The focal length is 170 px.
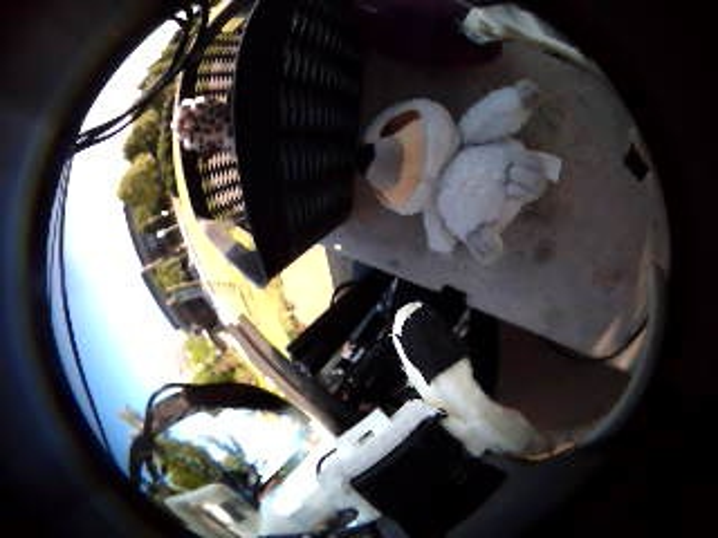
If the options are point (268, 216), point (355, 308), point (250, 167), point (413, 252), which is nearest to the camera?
point (250, 167)

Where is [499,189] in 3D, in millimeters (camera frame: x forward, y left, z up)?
(74, -81, 43)

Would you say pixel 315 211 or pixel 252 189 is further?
pixel 315 211

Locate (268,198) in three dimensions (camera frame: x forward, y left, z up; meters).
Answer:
(0.105, 0.062, 0.046)

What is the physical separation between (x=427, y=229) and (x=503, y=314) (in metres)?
0.156

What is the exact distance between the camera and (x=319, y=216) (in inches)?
6.53

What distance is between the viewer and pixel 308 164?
4.92 inches

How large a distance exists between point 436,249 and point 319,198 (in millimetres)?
122

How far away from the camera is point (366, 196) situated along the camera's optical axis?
7.74 inches

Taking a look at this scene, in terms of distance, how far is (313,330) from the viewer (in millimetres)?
230

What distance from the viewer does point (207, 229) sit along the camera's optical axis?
238 millimetres

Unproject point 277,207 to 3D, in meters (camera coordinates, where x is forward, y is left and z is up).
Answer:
(0.115, 0.060, 0.042)

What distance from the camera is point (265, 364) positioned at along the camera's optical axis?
0.722ft

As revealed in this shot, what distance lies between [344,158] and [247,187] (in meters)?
0.112

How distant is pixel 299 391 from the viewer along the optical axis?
196 mm

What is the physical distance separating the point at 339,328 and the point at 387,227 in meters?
0.161

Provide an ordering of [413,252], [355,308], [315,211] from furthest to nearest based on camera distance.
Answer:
1. [355,308]
2. [413,252]
3. [315,211]

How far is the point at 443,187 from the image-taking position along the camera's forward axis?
99 mm

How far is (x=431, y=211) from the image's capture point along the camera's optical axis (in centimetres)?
12.7

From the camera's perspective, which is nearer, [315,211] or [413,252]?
[315,211]

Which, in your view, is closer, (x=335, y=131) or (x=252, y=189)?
(x=252, y=189)

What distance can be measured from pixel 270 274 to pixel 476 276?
0.697 feet
